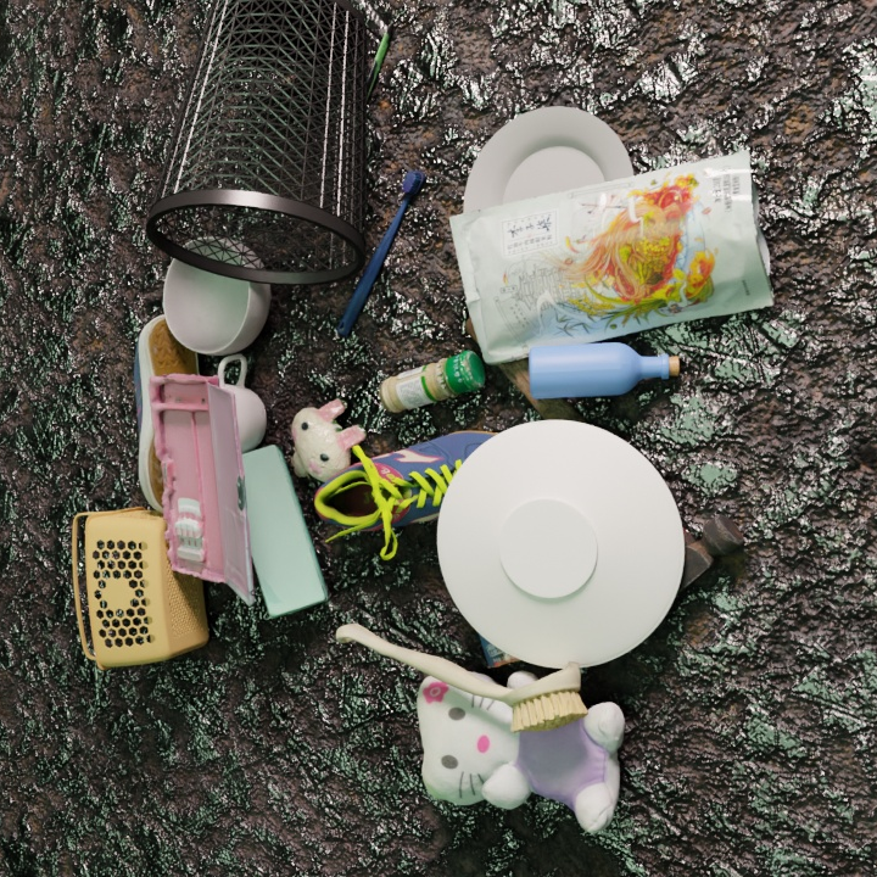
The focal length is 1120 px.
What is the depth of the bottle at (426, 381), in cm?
113.4
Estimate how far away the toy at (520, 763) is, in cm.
107.5
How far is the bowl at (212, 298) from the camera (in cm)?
127.2
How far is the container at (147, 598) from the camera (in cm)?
134.7
